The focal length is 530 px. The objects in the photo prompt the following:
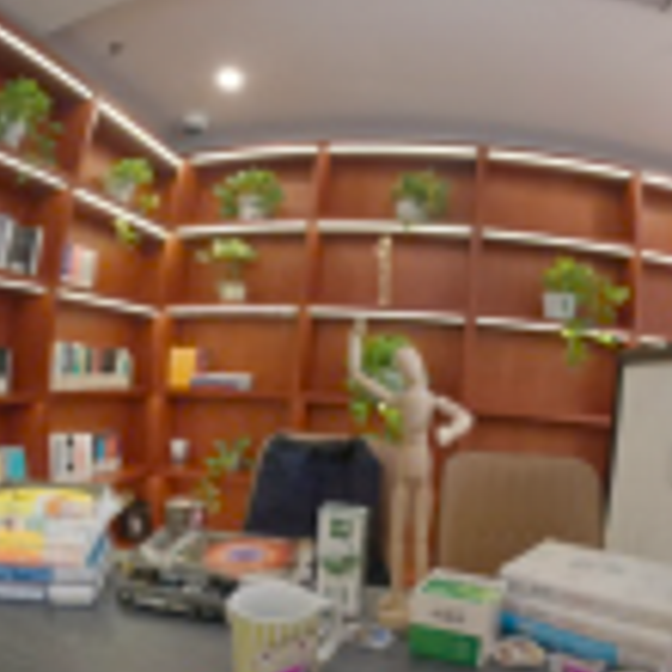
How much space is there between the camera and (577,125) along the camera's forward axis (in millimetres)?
2273

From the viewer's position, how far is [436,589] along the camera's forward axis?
0.49 metres

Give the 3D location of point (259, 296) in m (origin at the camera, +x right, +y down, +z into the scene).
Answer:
(-0.395, -0.214, 2.736)

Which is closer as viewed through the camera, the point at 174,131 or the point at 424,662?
the point at 424,662

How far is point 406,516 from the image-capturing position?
60.6cm

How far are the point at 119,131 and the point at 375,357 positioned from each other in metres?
1.69

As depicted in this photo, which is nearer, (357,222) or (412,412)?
(412,412)

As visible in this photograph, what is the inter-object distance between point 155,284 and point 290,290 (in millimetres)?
760

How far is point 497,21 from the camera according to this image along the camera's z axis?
65.47 inches

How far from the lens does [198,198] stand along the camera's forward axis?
2855 millimetres

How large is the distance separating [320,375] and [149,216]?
1.18 metres

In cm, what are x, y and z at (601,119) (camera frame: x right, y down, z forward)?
(116.6, -110.3, 215.7)

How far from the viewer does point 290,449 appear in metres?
1.26

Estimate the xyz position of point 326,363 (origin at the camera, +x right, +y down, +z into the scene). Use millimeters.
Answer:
(-47, 131, 2636)

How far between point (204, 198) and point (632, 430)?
2444 millimetres

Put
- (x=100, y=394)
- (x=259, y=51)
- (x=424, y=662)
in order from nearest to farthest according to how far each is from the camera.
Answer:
(x=424, y=662)
(x=259, y=51)
(x=100, y=394)

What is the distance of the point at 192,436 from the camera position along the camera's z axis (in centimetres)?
276.2

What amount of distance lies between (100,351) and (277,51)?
59.98 inches

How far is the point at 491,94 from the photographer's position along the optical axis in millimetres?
2181

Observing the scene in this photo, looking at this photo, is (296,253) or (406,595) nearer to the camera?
(406,595)

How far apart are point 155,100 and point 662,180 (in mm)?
2532

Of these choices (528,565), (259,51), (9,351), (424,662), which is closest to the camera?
(424,662)

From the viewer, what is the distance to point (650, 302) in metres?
2.38
